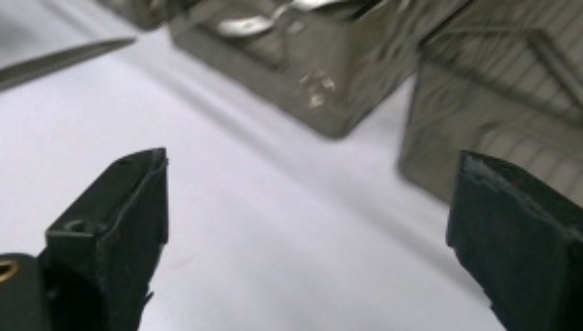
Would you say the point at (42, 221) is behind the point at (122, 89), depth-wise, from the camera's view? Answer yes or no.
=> No.
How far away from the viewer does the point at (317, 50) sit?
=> The photo places the point at (317, 50) at a depth of 20.5 centimetres.
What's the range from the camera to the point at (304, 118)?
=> Along the camera's viewing axis, the point at (304, 118) is 24.6 centimetres out.
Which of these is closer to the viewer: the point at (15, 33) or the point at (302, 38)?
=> Between the point at (302, 38) and the point at (15, 33), the nearer to the camera turns out to be the point at (302, 38).
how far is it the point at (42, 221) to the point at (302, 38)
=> The 3D distance between the point at (42, 221) and the point at (302, 38) comes to 15.8 centimetres.
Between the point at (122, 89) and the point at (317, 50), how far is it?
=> distance from the point at (317, 50) to the point at (122, 89) is roughly 14.1 centimetres
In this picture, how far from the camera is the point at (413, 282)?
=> Seen from the camera, the point at (413, 282) lies at a depth of 19.3 centimetres.
